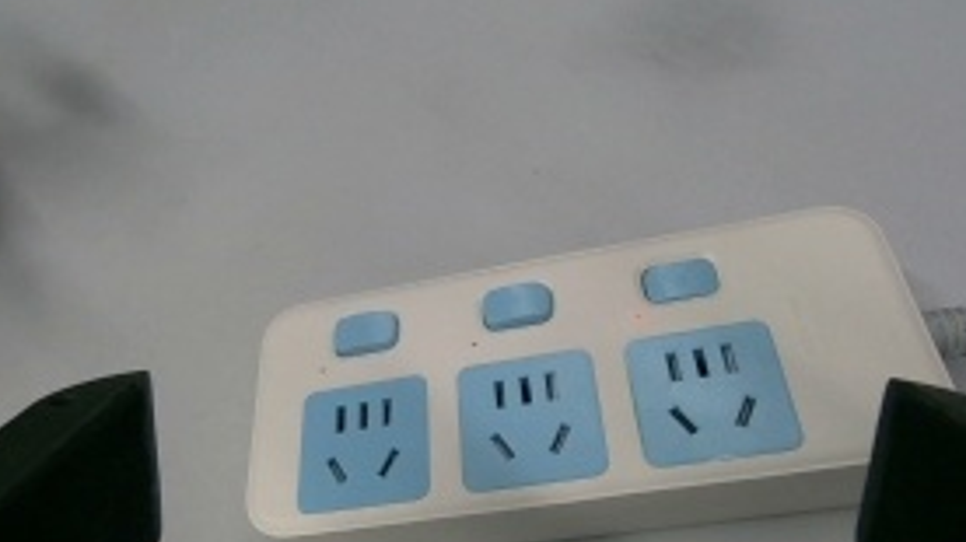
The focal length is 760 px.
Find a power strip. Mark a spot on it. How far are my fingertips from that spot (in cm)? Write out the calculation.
Where the fingertips would meet: pixel (489, 386), depth: about 11.2 cm
Power strip: pixel (628, 386), depth: about 18.2 cm
Forward = object depth - fingertip depth = 18.2 - 11.2 = 7.0 cm
Right of the fingertips: about 3.9 cm
Down from the fingertips: about 0.4 cm
Straight-line distance = sqrt(forward^2 + right^2 + down^2) = sqrt(7.0^2 + 3.9^2 + 0.4^2) = 8.0 cm
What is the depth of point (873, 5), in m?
0.261
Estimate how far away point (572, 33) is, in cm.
29.7
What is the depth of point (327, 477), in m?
0.192
